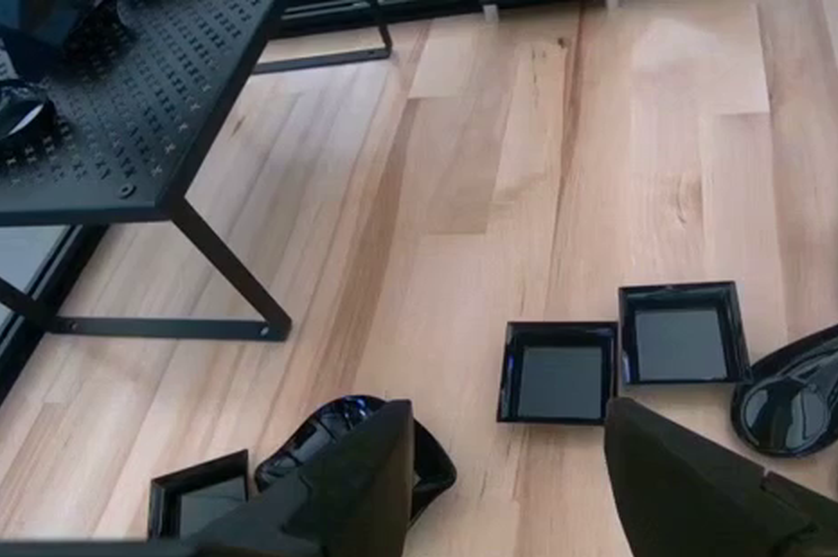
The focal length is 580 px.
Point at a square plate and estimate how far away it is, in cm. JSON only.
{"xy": [682, 331], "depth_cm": 31.9}
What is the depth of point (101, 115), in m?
0.333
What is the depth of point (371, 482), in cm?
7.4
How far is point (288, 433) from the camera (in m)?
0.351
